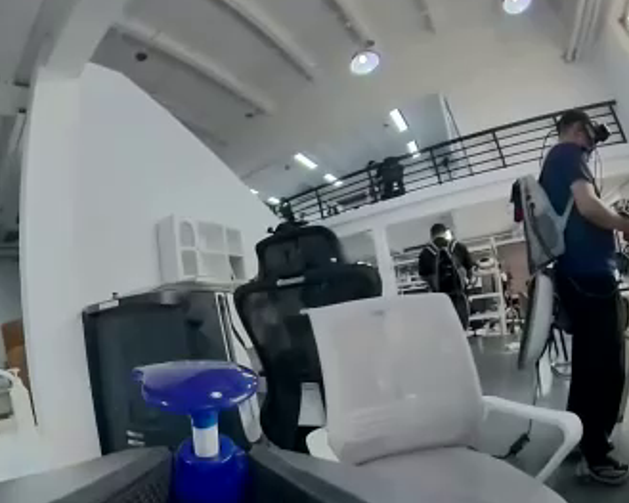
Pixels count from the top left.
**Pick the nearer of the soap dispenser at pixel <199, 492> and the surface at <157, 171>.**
The soap dispenser at pixel <199, 492>

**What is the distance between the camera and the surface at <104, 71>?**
2.26 meters

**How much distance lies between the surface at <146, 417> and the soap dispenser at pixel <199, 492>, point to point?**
1.11 meters

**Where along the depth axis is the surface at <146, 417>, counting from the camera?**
0.85 meters

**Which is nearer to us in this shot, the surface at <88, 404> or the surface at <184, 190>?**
The surface at <88, 404>

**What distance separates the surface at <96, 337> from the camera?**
0.96 meters

